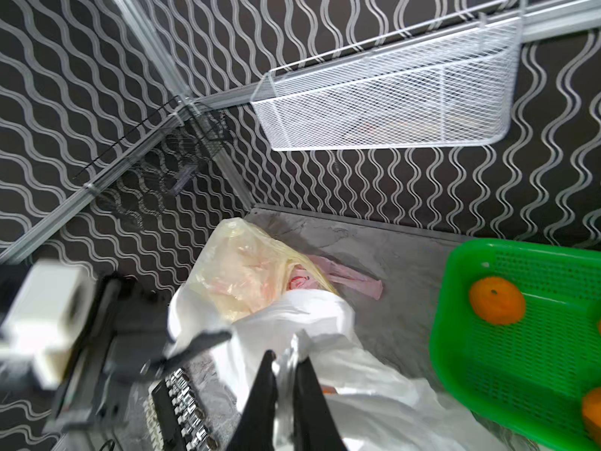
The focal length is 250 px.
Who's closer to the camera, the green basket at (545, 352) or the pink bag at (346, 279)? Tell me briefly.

The green basket is closer to the camera.

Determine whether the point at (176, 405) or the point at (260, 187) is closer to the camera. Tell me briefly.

The point at (176, 405) is closer.

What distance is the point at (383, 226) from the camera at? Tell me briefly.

718 millimeters.

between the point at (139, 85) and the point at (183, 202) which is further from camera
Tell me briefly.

The point at (183, 202), I'd say.

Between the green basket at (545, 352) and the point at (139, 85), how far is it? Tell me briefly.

Just about 1011 millimeters.

